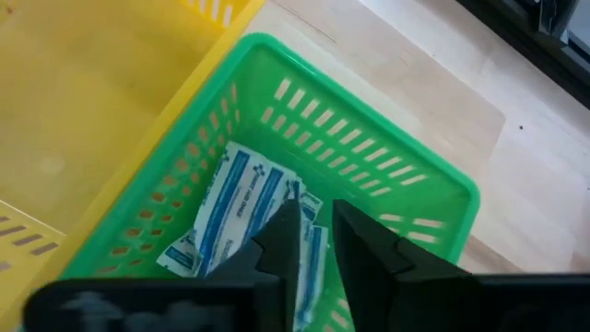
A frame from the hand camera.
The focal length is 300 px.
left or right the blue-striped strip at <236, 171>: left
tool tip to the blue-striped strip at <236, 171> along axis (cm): 4
